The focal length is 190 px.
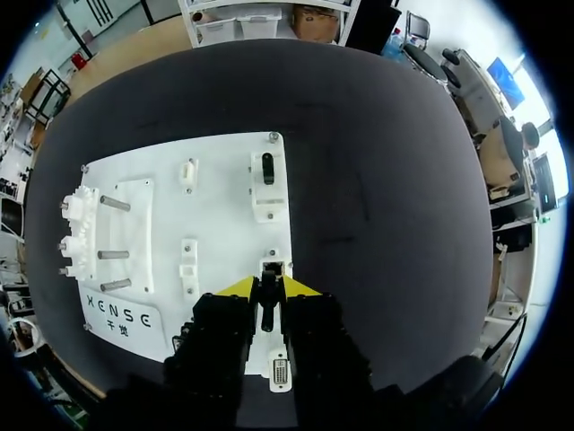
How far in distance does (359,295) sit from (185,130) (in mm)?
267

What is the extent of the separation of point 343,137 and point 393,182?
3.13 inches

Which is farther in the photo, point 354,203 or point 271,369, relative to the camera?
point 354,203

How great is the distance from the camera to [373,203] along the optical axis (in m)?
0.19

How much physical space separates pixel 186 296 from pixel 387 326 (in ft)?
0.73

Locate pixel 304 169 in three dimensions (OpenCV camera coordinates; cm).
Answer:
(2.8, -4.1, 19.0)

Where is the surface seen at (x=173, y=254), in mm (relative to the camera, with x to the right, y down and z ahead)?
(-99, 43, 160)

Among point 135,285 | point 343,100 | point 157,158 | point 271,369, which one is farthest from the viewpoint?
point 343,100

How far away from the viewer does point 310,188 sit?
18.6 cm

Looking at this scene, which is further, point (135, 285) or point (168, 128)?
point (168, 128)

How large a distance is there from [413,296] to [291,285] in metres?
0.19

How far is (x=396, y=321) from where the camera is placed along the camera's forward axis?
164 mm

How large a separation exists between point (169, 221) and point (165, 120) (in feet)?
0.44

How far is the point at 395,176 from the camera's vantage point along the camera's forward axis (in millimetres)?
195

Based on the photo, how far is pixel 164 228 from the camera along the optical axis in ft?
0.54

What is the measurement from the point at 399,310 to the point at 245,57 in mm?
407

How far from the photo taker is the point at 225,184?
174 mm

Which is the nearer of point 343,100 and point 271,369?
point 271,369

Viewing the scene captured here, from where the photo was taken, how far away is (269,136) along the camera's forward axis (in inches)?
7.07

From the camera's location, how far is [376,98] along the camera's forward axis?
21.8 cm

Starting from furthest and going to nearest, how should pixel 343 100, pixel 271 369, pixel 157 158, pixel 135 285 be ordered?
1. pixel 343 100
2. pixel 157 158
3. pixel 135 285
4. pixel 271 369

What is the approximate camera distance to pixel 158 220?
0.16 meters

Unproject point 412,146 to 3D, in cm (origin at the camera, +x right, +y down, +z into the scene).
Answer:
(19.0, -8.9, 20.6)
